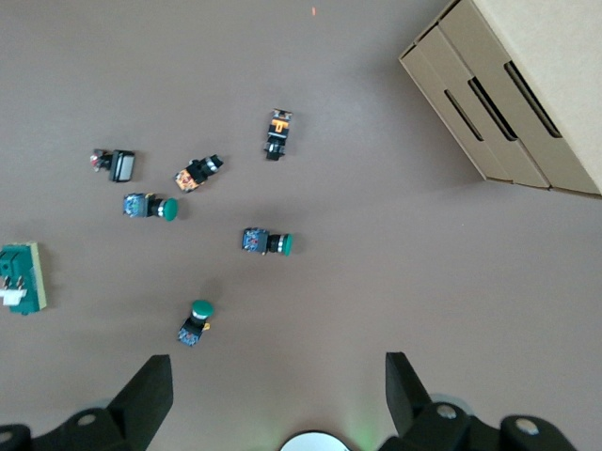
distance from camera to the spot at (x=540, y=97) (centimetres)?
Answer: 32.9 centimetres
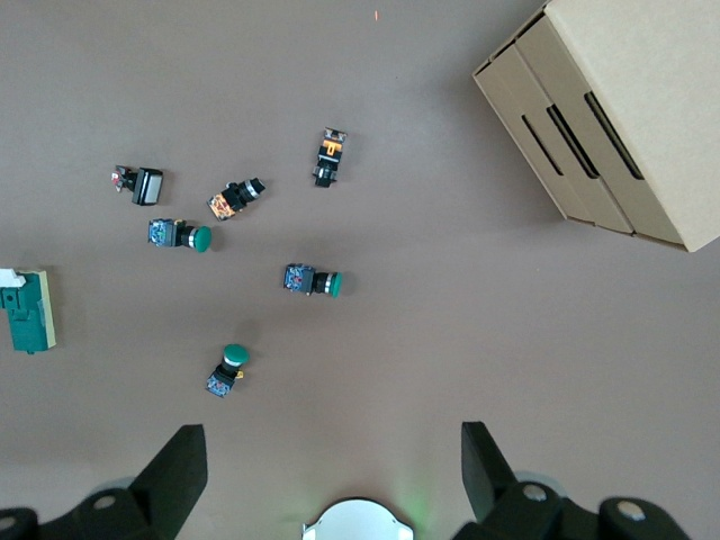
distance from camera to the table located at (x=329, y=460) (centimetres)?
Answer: 71.8 centimetres
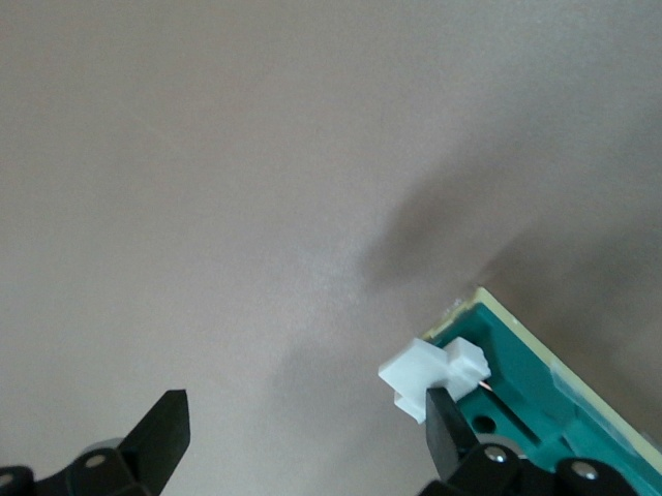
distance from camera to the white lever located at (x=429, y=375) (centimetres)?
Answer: 14.9 centimetres
